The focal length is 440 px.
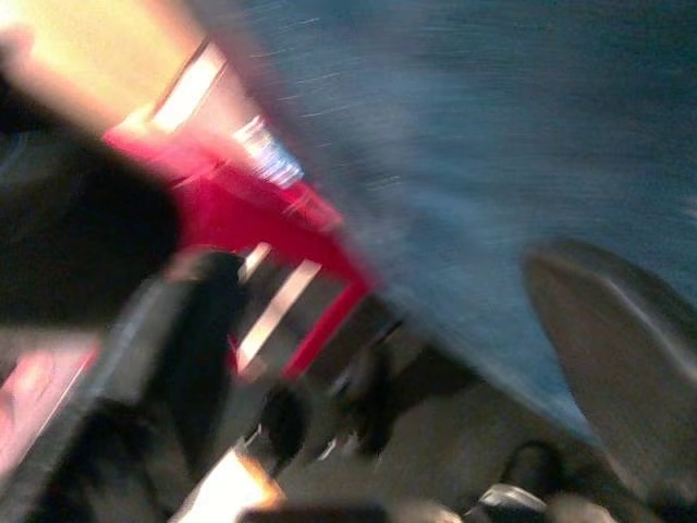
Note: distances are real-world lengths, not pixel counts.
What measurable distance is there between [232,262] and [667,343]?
0.244 ft

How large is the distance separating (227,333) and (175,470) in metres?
0.022

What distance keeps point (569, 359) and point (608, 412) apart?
0.010 metres

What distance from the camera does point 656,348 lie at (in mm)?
66

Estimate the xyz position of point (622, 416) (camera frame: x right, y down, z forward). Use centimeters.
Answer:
(4.5, 2.6, 7.2)

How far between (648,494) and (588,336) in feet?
0.077

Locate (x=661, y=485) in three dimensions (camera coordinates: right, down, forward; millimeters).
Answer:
(44, 32, 61)

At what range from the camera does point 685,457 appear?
62 millimetres

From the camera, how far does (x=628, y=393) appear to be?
70 millimetres

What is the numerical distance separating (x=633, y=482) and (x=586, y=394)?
16 mm

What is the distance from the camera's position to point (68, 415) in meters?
0.056

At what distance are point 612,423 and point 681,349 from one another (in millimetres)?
18

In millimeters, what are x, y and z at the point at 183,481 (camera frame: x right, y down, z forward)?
(-25, 33, 65)

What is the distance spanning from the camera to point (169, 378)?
61mm

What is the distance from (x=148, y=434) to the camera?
0.195ft

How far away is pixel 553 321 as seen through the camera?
0.079m

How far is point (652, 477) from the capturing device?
63 mm

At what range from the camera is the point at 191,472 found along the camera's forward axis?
6.5 centimetres
